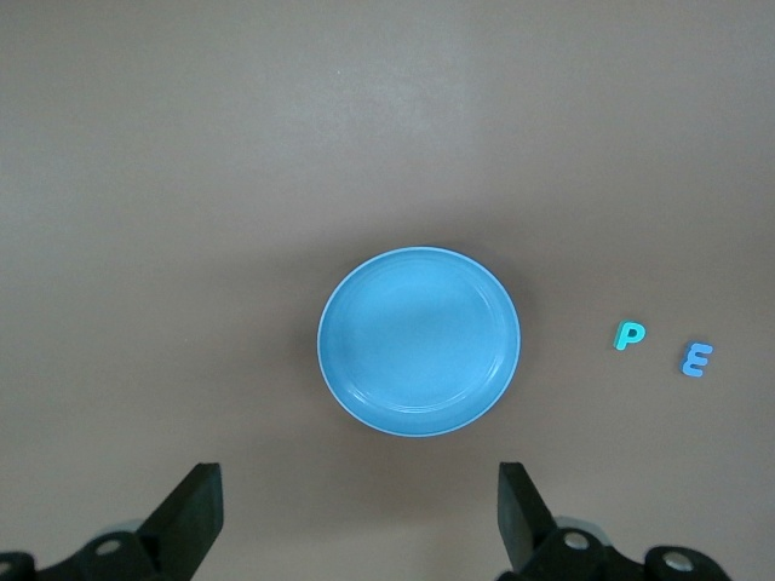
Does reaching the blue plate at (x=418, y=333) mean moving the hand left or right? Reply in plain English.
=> Right, I think.
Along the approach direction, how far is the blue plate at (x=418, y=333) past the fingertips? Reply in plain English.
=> 12.3 inches ahead.
